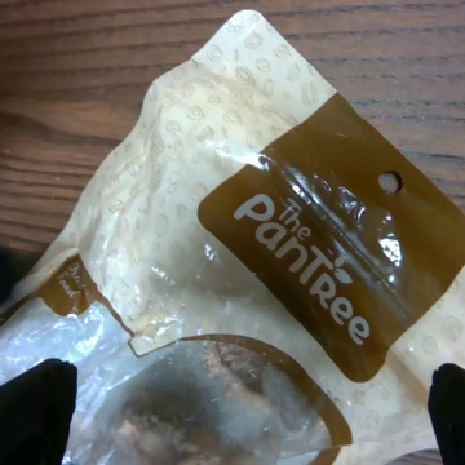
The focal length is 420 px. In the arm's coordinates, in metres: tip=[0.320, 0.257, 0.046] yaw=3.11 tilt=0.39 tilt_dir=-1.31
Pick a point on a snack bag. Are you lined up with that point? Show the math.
Snack bag: at (262, 283)
Going straight down, the gripper lands at: (271, 327)
Error right in the picture ~ -0.002 m
Error up in the picture ~ 0.015 m
Picture right, in the arm's axes = (cos(yaw), sin(yaw)) = (cos(3.11), sin(3.11)) = (-1.000, 0.032)
Picture up, in the arm's axes = (-sin(yaw), cos(yaw)) = (-0.032, -1.000)
Move = error right * picture right + error up * picture up = -0.002 * (-1.000, 0.032) + 0.015 * (-0.032, -1.000) = (0.002, -0.015) m
New position = tip + move = (0.320, 0.257) + (0.002, -0.015) = (0.322, 0.242) m
Length of the move = sqrt(0.002**2 + (-0.015)**2) = 0.015 m
Lined up (within 0.02 m)? 0.015 < 0.02, so yes
